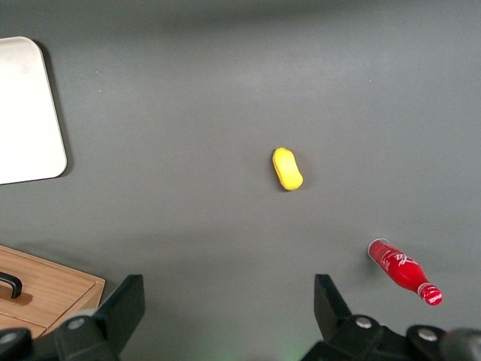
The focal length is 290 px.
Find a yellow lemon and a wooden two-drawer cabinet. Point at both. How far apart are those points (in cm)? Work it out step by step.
Yellow lemon: pixel (287, 169), depth ≈ 54.1 cm
Wooden two-drawer cabinet: pixel (37, 294), depth ≈ 50.4 cm
Offset across the image ≈ 49.5 cm
Depth offset = 54.1 - 50.4 = 3.7 cm
Distance = √(offset across the image² + depth offset²) = √(49.5² + 3.7²) = 49.6 cm
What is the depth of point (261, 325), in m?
0.642
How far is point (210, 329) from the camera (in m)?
0.641
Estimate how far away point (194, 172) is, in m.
0.586
